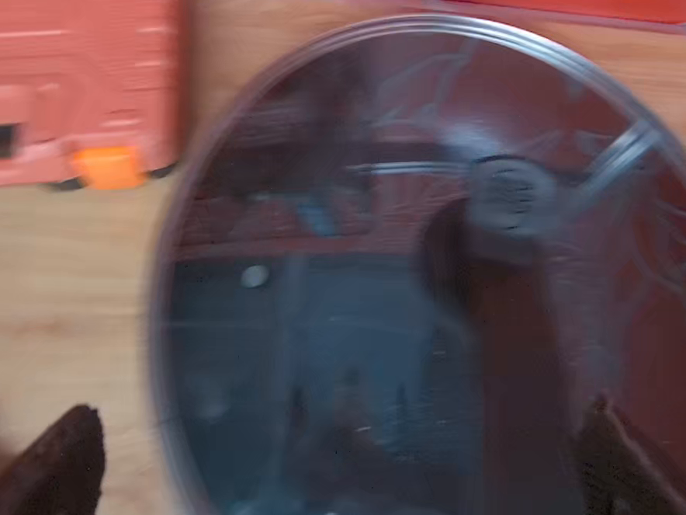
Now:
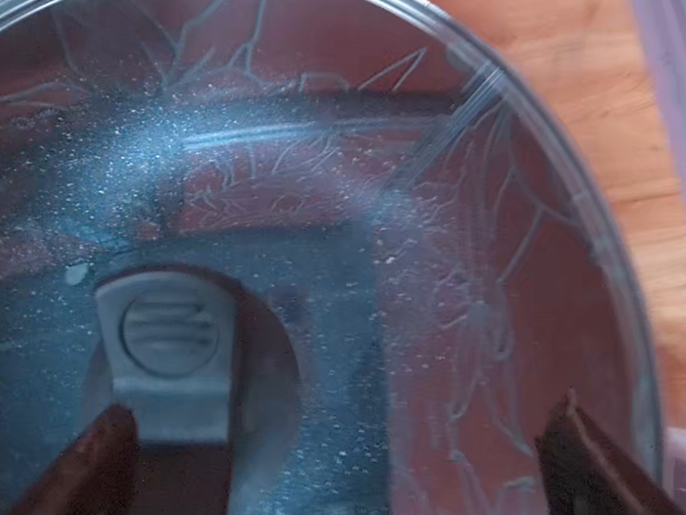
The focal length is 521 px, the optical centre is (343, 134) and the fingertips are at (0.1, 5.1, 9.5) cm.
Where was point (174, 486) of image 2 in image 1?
[522, 296]
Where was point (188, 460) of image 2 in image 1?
[530, 278]
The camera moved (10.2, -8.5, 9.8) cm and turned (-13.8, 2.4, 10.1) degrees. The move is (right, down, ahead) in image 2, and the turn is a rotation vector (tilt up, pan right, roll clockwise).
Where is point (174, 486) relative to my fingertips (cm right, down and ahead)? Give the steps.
Same point in image 1: (522, 296)
Lens distortion: small
Corrected for the turn = (522, 296) rotated by (13.8, -2.4, -10.1) degrees = (505, 135)
Disparity in y = 135 - 486 = -351 px
Pixels from centre = 135 - 134 = 1 px
Depth = (focal length · move down - pixels from centre · move ahead) / disparity = (521 · (-8.5) - 1 · 9.8) / (-351) = (-4428.5 - 9.8) / (-351) = -4438.3 / (-351) = 12.6 cm
Right of the camera ≈ -4.1 cm
Down from the camera ≈ 8.0 cm
From the fingertips = (right, down, depth) - fingertips = (-4.1, 8.0, 12.6) - (0.1, 5.1, 9.5) = (-4.2, 2.9, 3.1) cm
Is that point where the fingertips would close? no
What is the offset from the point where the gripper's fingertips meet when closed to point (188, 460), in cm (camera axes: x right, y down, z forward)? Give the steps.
Same point in image 1: (530, 278)
Lens distortion: small
Corrected for the turn = (530, 278) rotated by (13.8, -2.4, -10.1) degrees = (511, 117)
Disparity in y = 117 - 460 = -343 px
Pixels from centre = 117 - 134 = -17 px
Depth = (focal length · move down - pixels from centre · move ahead) / disparity = (521 · (-8.5) - (-17) · 9.8) / (-343) = (-4428.5 - (-166.6)) / (-343) = -4261.9 / (-343) = 12.4 cm
Right of the camera ≈ -3.7 cm
Down from the camera ≈ 7.2 cm
From the fingertips = (right, down, depth) - fingertips = (-3.7, 7.2, 12.4) - (0.1, 5.1, 9.5) = (-3.8, 2.1, 2.9) cm
Is that point where the fingertips would close? no
